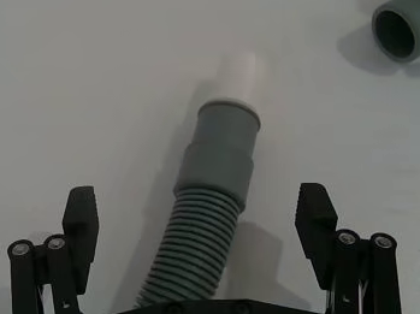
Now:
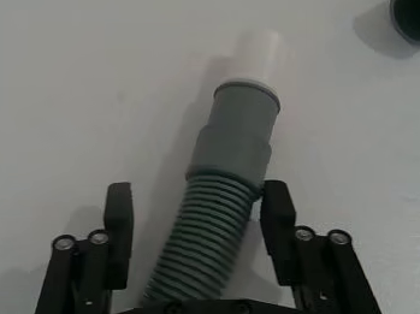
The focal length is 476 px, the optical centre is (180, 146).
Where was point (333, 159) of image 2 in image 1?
[315, 173]
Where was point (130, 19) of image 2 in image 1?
[126, 51]
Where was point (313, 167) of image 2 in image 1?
[294, 181]
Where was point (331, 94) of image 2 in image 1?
[314, 111]
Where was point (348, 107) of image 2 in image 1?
[331, 123]
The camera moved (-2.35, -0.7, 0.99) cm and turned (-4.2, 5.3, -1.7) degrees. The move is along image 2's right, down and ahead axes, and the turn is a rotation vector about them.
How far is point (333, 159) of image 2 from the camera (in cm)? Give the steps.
Match in image 1: (315, 173)
Lens distortion: small
Without the rotation = (315, 173) rotated by (4.2, -5.3, 1.7) degrees = (268, 141)
Disparity in x = 268 - 333 = -65 px
Pixels from centre = 268 - 180 = 88 px
Depth = (focal length * move right - pixels from centre * move ahead) / disparity = (476 * (-2.35) - 88 * 0.99) / (-65) = (-1118.6 - 87.12) / (-65) = -1205.72 / (-65) = 18.5 cm
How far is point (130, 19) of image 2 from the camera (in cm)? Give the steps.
Match in image 1: (126, 51)
Lens distortion: small
Without the rotation = (126, 51) rotated by (4.2, -5.3, 1.7) degrees = (83, 10)
Disparity in x = 83 - 130 = -47 px
Pixels from centre = 83 - 180 = -97 px
Depth = (focal length * move right - pixels from centre * move ahead) / disparity = (476 * (-2.35) - (-97) * 0.99) / (-47) = (-1118.6 - (-96.03)) / (-47) = -1022.57 / (-47) = 21.8 cm
